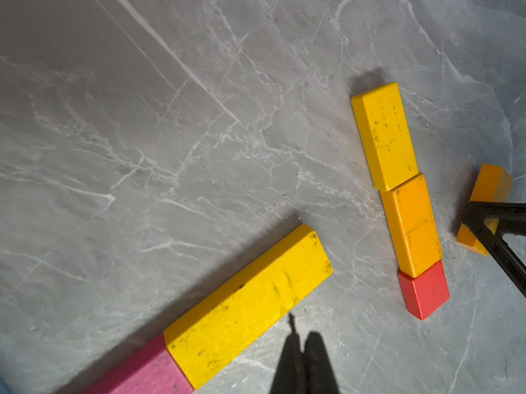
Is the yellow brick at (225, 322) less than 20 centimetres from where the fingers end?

yes

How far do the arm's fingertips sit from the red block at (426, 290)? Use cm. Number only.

17.3

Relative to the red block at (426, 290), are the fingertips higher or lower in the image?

lower

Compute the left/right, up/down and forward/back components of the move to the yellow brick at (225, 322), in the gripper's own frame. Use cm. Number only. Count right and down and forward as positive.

(-4.2, 6.4, 6.1)

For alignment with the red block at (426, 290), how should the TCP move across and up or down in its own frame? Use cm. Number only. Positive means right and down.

(8.3, 10.0)

